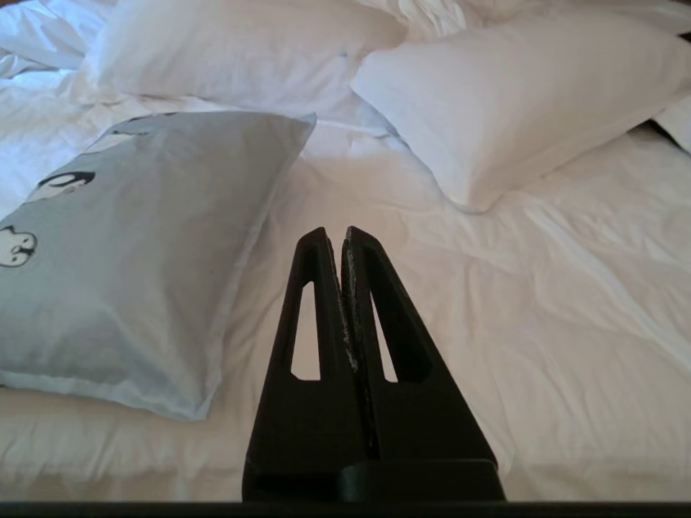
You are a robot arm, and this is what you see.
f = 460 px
the spot at pixel <34, 447> observed depth (inches): 18.0
the spot at pixel <387, 67> range from camera (inches): 37.4
the spot at pixel <426, 123> camera distance (inches): 34.2
shallower of the spot at pixel <188, 324> and the spot at pixel <125, 35>: spot at pixel <188, 324>
camera range to the spot at pixel <189, 132> (inches): 24.6
the spot at pixel <543, 198> distance from lens (inches): 33.1
